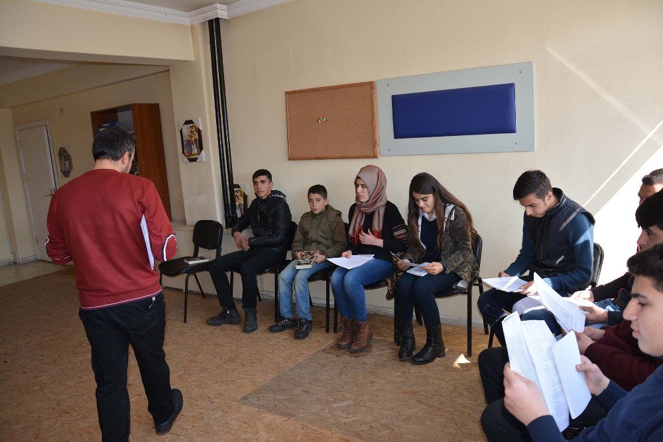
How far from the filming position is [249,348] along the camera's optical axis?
12.8ft

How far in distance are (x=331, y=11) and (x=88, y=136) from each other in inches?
170

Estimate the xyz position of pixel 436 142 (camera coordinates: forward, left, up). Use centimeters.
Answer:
(393, -79, 59)

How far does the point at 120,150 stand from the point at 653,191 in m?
2.65

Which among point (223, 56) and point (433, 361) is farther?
point (223, 56)

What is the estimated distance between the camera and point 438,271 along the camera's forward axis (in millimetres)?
3383

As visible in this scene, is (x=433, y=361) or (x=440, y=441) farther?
(x=433, y=361)

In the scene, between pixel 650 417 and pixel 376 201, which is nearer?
pixel 650 417

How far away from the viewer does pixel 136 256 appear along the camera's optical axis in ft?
8.09

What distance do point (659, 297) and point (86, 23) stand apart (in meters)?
4.58

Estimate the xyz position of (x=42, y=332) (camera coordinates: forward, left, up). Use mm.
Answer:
(4652, 2578, -1000)

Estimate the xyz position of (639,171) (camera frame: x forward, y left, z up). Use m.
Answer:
(3.18, -1.88, 0.30)

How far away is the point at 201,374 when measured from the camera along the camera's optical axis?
11.6 feet

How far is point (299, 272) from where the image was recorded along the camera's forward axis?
411 centimetres

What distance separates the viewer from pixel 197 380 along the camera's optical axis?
11.3 feet

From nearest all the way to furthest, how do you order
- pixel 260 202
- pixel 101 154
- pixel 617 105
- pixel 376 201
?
pixel 101 154 → pixel 617 105 → pixel 376 201 → pixel 260 202

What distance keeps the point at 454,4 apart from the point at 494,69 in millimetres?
556

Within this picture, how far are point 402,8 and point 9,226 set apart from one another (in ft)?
23.4

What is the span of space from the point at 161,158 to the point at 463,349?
13.7 feet

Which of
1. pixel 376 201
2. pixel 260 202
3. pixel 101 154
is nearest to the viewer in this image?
pixel 101 154

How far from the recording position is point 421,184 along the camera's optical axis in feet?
11.3

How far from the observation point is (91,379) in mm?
3598

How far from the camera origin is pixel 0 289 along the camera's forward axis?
6.44 m
